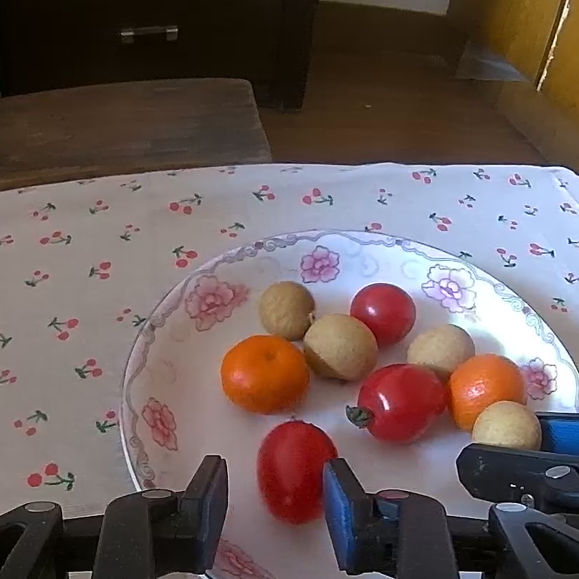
Query: The bigger tomato located at (400, 402) is the target. Which way does the flowered plate located at (166, 429) have to move in the image to reach it, right or left? Return JSON.
Result: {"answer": "right"}
Query: Across the image, toward the brown fruit located at (506, 426), which way does the flowered plate located at (166, 429) need to go? Left or right? Return JSON.
Result: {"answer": "right"}
Query: Keeping the bigger tomato located at (400, 402) where it is, which way must the oval tomato located at (293, 470) be moved to reach it, right or left? Return JSON.
Result: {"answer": "right"}
Query: Does the width of the bigger tomato located at (400, 402) exceed 2 centimeters? Return JSON.
Result: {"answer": true}
